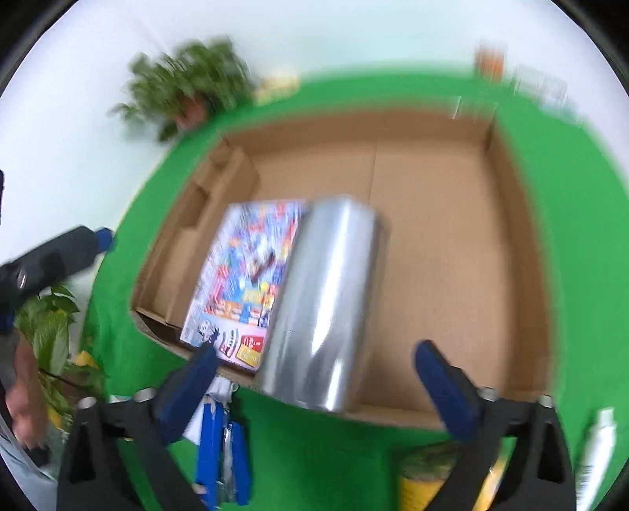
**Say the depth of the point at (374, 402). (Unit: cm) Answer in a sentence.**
The estimated depth of the point at (374, 402) from the camera is 20 cm.

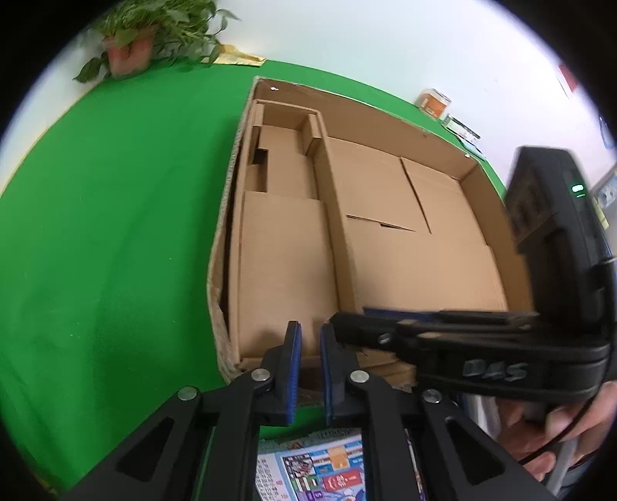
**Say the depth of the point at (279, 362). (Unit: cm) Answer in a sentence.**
The estimated depth of the point at (279, 362) from the camera is 9 cm.

